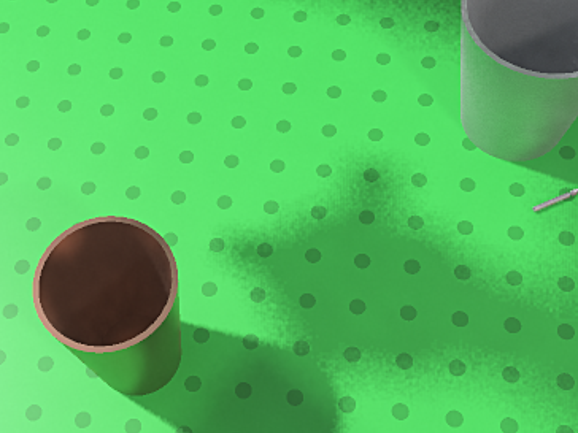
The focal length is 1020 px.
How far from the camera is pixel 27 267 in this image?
606 mm

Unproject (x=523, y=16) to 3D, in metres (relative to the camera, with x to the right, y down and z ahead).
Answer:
(0.137, -0.118, 0.611)

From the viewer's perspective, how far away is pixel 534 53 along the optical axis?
0.634m

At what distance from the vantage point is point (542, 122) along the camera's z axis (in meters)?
0.578

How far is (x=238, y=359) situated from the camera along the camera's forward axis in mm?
579

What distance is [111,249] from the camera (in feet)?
1.714

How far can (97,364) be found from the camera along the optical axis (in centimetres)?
49.5

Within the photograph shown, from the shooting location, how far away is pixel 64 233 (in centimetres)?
49.7

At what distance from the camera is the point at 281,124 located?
0.646 metres

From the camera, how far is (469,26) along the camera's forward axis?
1.779 ft

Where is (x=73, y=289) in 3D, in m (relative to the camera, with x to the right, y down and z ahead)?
(-0.112, 0.038, 0.528)
